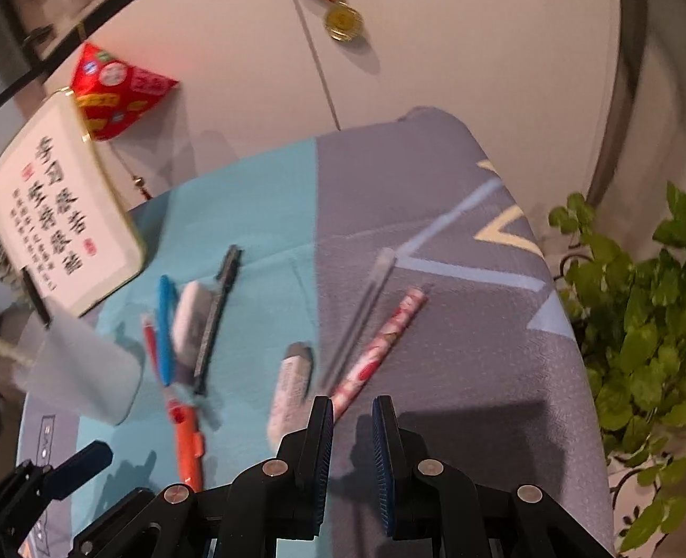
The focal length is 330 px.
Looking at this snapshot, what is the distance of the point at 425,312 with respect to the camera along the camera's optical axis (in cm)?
19.2

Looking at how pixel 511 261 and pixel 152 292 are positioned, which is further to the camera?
pixel 152 292

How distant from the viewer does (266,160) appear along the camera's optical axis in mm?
357

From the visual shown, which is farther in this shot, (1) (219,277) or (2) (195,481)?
(1) (219,277)

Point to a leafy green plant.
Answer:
[674,320]

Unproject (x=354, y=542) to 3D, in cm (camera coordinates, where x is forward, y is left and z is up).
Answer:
(12.3, -0.5, -13.0)

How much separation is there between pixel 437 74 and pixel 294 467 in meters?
0.561

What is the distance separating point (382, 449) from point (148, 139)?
677 millimetres

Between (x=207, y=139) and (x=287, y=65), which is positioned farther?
(x=207, y=139)

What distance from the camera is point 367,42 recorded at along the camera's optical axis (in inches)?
16.07

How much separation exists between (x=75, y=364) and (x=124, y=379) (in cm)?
4.9

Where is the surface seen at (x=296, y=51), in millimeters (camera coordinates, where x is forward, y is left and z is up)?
(421, 76, 364)

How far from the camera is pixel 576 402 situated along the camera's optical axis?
0.134m

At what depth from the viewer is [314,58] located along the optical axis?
43.5 centimetres

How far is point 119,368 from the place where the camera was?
202 mm

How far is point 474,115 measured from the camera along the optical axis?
497 mm

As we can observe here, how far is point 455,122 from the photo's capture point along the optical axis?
0.322 m

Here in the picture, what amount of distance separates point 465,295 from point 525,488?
0.465 feet
